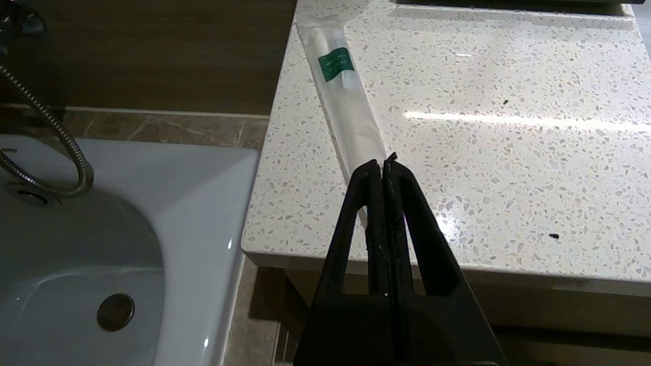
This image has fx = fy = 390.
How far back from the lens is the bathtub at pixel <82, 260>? around 907 millimetres
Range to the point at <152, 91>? around 625 millimetres
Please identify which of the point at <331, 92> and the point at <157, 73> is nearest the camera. the point at <331, 92>
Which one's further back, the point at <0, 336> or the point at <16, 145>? the point at <0, 336>
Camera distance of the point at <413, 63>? around 338 millimetres
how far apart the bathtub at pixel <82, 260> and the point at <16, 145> around 368 millimetres
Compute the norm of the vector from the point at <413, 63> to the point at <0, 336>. around 1045 millimetres
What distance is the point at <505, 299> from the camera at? around 291 millimetres
